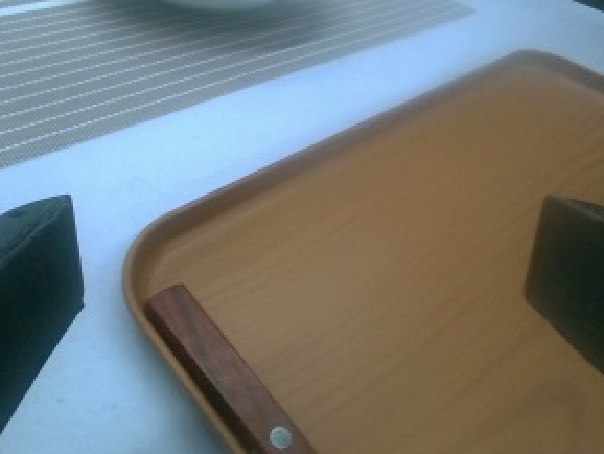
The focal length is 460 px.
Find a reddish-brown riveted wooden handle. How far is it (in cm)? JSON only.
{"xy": [218, 371], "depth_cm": 14.1}
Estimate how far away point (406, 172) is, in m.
0.245
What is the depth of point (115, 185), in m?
0.211
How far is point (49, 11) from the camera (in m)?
0.320
